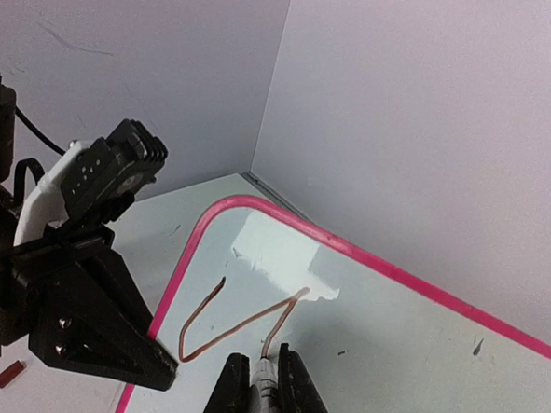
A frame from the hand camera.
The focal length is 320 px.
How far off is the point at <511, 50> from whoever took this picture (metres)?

0.299 m

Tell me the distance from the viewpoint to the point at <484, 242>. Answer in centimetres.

39.6 cm

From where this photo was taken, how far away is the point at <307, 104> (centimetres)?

56.3 cm

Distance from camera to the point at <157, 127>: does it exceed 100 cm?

no

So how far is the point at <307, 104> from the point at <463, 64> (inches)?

11.3 in

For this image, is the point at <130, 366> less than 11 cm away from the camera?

no

